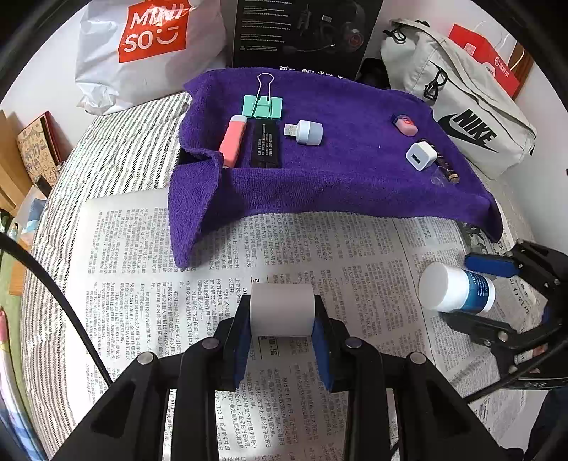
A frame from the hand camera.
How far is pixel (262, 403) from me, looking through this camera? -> 9.9 cm
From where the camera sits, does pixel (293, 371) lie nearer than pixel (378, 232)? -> yep
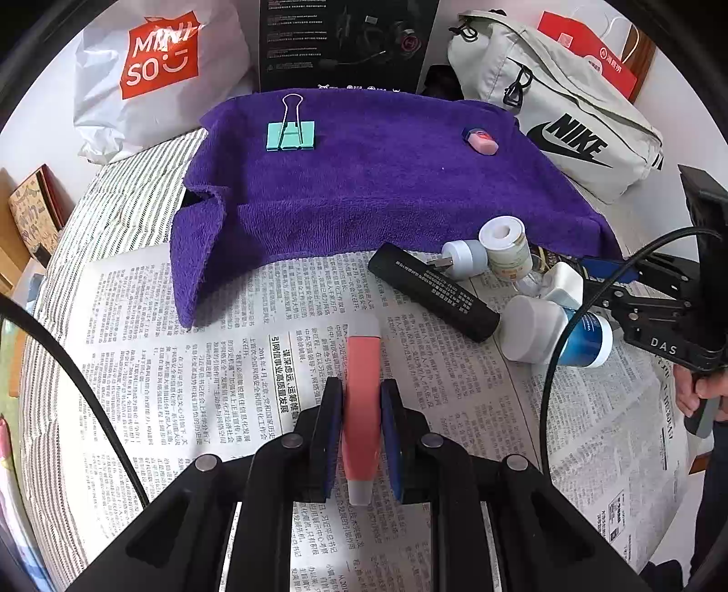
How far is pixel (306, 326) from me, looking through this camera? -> 13.9 cm
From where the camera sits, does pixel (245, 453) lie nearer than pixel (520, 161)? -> yep
